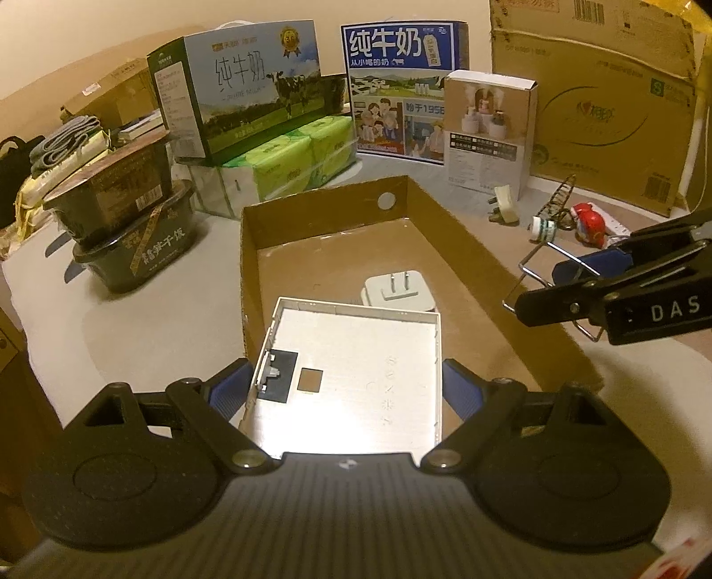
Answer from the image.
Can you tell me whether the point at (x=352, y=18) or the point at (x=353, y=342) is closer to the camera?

the point at (x=353, y=342)

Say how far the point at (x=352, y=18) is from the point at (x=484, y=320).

about 130.9 cm

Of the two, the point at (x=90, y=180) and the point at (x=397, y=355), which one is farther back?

the point at (x=90, y=180)

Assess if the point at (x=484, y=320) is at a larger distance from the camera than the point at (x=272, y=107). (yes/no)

no

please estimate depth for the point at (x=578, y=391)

about 7.5 cm

